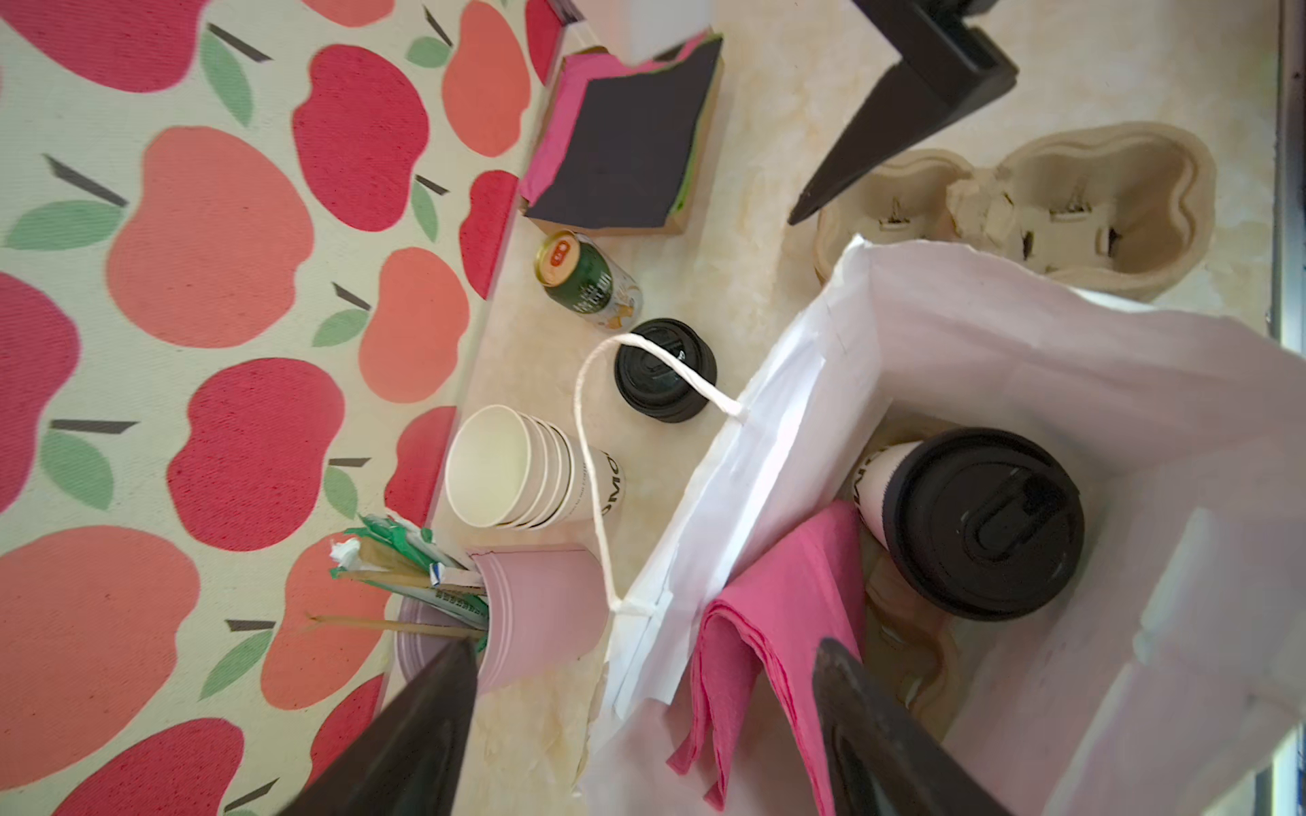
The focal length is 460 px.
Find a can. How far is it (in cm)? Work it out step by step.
Pixel: (578, 273)
Edge pixels: (567, 307), (610, 260)
Size in pixels = sqrt((610 - 567)^2 + (307 - 260)^2) = 64 px
Real size: about 6.1 cm
Distance = focal length * real size / size in pixels = 460 * 6.1 / 64 = 43.8 cm
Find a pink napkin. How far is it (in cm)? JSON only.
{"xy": [791, 604], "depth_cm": 19.8}
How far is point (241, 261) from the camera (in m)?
0.440
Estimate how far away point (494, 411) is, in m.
0.363
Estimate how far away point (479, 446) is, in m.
0.374
